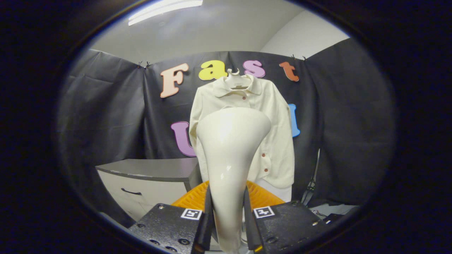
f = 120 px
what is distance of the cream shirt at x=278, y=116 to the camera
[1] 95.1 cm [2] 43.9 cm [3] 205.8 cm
2
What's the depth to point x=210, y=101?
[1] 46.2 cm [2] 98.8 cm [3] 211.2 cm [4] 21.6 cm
1
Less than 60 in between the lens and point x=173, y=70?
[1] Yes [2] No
1
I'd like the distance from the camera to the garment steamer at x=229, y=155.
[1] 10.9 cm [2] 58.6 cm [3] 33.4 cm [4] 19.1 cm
1
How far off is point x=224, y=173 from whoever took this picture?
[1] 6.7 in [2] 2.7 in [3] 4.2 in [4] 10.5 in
3
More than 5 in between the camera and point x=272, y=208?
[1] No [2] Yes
1
